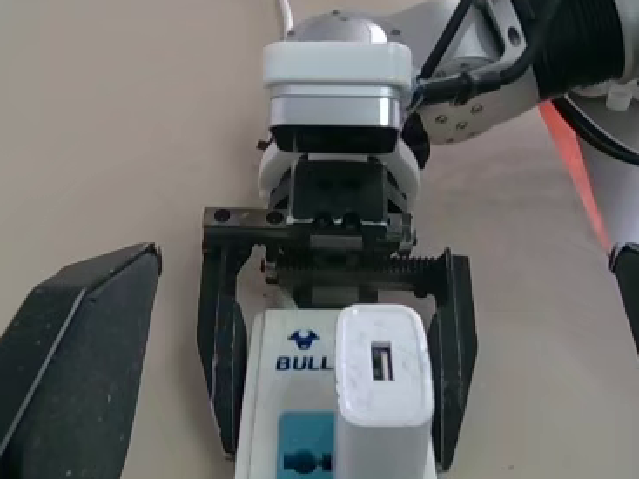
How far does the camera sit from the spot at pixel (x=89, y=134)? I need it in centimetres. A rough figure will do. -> 41
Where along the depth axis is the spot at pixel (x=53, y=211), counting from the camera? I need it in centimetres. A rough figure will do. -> 35
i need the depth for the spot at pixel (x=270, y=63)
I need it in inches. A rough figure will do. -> 9
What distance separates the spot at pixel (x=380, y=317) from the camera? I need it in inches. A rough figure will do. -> 8
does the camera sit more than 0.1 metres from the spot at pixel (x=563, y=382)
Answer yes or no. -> Yes.
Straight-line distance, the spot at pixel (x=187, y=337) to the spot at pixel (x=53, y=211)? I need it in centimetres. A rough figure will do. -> 12
